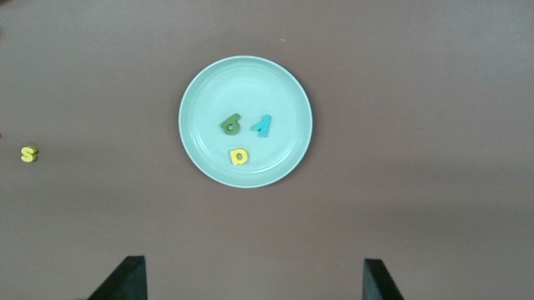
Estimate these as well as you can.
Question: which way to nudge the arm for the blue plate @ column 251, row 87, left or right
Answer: left

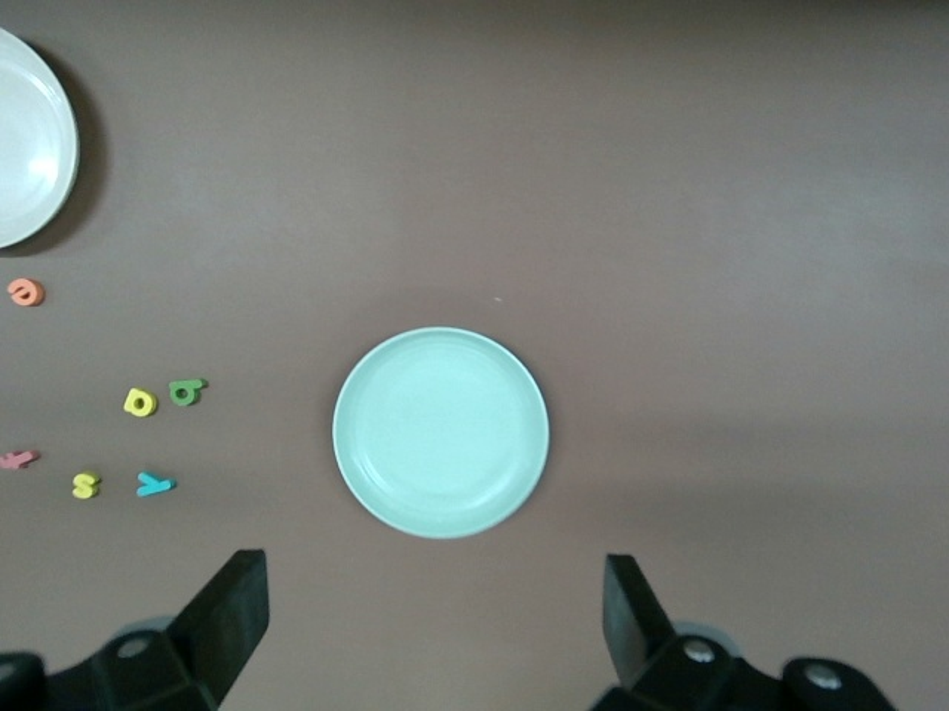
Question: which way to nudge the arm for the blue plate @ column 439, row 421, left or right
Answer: left

